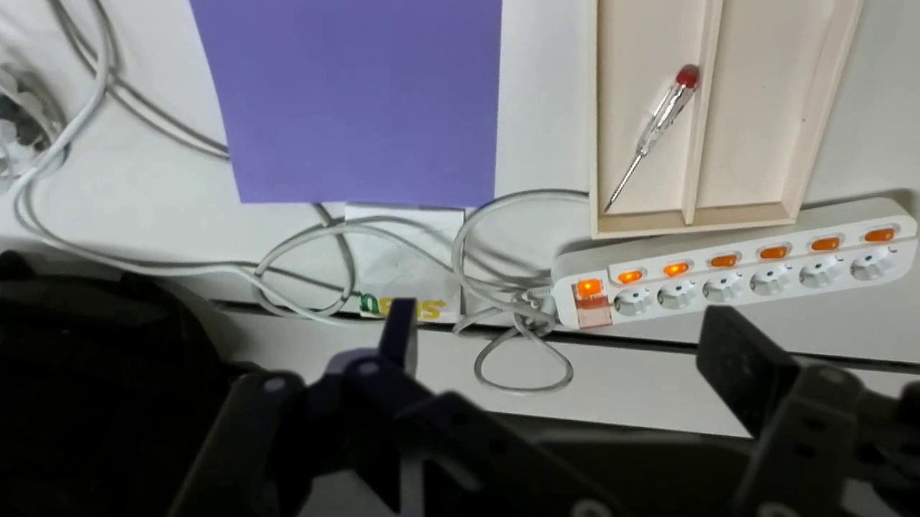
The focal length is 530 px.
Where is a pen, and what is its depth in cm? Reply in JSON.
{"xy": [655, 131], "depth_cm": 44.5}
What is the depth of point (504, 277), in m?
0.585
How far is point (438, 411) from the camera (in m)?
0.093
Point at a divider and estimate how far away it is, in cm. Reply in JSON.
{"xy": [698, 137], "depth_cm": 43.4}
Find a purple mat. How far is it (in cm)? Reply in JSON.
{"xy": [364, 101], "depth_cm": 47.7}
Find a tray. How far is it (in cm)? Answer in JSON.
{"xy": [643, 230], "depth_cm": 48.8}
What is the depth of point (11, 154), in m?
0.513
